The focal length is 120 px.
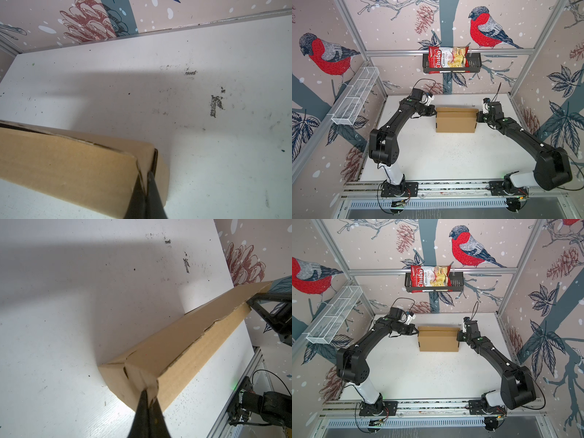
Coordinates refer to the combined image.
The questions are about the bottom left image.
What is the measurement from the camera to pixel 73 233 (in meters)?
0.242

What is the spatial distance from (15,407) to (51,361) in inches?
2.76

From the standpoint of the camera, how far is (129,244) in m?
0.306

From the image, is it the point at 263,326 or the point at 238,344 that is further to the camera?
the point at 263,326

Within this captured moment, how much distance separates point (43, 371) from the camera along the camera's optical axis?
0.668 feet

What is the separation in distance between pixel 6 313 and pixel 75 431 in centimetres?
21.0

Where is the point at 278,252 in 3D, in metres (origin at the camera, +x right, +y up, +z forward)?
(0.519, 0.279, 0.469)

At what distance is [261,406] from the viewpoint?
0.409 metres

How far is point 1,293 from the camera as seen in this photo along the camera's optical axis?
18.7 cm

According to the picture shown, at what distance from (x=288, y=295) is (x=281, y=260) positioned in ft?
1.447

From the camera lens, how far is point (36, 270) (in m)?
0.209

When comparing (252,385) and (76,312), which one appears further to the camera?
(252,385)

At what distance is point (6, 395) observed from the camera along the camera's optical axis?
0.182m

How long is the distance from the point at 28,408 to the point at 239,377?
668mm

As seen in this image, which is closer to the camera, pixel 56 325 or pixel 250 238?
pixel 56 325

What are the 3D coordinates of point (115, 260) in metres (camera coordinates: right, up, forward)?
(-0.071, 0.149, 0.284)

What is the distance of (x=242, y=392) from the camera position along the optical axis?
486 millimetres
